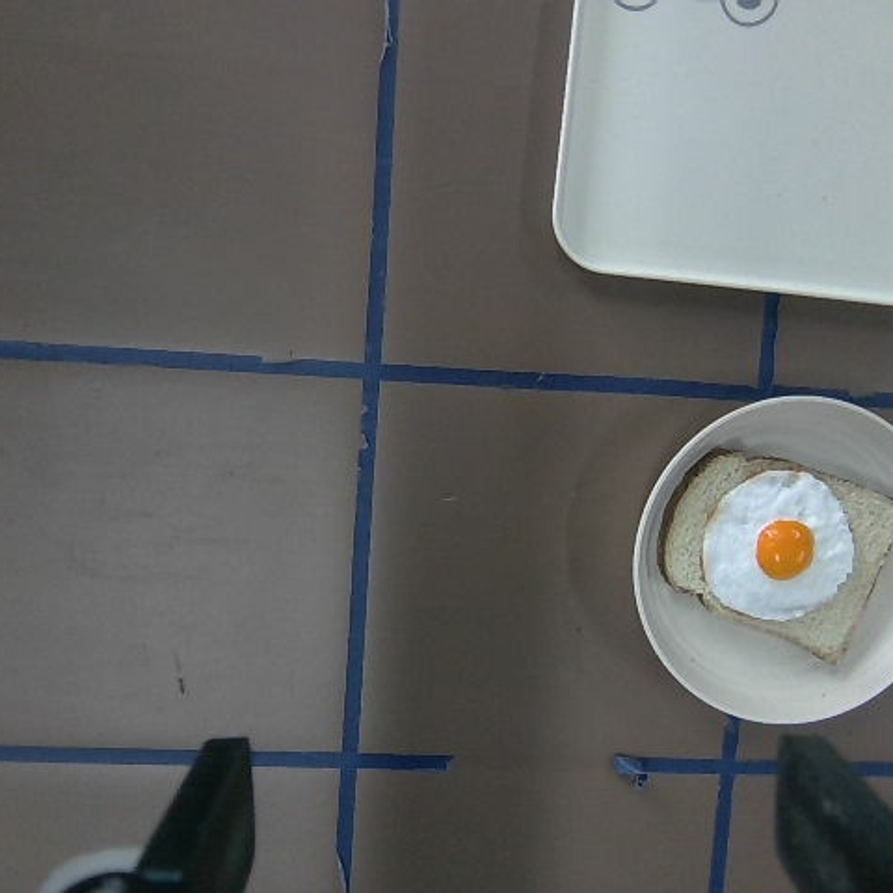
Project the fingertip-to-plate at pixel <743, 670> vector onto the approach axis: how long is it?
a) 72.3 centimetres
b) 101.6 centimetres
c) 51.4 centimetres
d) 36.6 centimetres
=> d
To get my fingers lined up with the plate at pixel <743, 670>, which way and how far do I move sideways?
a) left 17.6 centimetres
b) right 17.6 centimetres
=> b
